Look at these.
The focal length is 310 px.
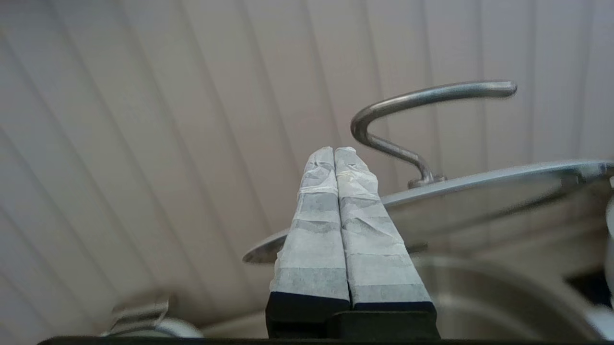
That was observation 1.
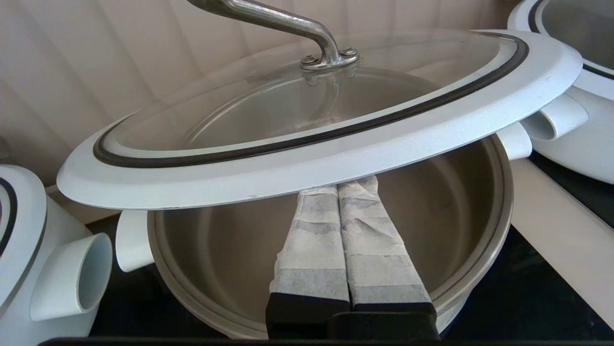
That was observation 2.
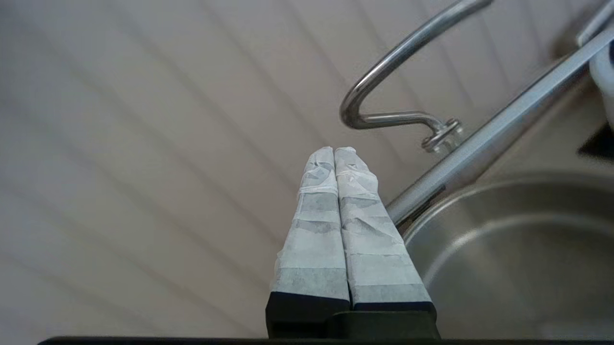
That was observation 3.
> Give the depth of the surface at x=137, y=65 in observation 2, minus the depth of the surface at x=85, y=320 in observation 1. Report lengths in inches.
-6.4in
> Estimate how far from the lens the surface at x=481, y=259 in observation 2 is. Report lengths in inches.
approximately 8.4in
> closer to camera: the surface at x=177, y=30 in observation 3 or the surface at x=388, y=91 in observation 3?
the surface at x=177, y=30 in observation 3
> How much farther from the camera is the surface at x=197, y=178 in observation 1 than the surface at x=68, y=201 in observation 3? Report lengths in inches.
4.3in
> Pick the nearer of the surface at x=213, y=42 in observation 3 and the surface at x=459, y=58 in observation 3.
the surface at x=213, y=42 in observation 3
